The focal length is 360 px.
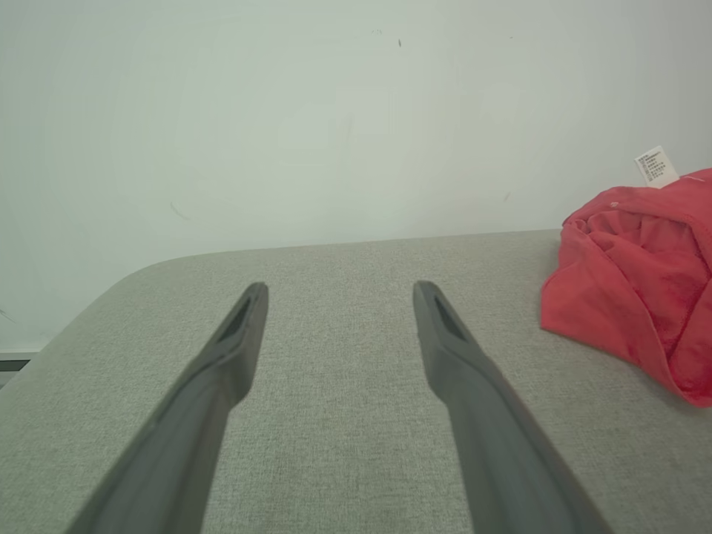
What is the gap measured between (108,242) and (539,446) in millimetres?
776

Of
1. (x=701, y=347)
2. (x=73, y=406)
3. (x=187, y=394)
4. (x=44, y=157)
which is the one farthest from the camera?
(x=44, y=157)

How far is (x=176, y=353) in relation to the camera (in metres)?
0.303

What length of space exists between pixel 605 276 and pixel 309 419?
0.235m

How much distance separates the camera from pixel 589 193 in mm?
650

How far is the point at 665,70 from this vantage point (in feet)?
1.892

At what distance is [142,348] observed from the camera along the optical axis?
1.031 ft

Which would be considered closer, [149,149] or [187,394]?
[187,394]

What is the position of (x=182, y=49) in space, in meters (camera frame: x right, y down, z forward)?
(-0.264, -0.332, 0.539)

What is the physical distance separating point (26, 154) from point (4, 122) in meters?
0.058

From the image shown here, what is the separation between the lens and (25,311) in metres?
0.704

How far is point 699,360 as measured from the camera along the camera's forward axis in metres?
0.223

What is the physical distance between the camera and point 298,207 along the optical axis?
641 millimetres

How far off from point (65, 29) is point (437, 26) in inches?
22.13

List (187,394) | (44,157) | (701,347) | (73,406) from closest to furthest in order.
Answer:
(187,394), (701,347), (73,406), (44,157)

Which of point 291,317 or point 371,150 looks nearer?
point 291,317

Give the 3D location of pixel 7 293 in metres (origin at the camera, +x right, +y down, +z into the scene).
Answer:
(-0.724, 0.053, 0.686)

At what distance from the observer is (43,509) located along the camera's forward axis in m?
0.191

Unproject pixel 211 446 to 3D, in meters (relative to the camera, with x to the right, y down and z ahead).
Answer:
(-0.028, 0.035, 0.066)

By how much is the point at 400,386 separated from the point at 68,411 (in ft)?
0.840

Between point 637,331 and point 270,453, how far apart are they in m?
0.259

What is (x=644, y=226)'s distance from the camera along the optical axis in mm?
278

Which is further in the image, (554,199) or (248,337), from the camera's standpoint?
(554,199)
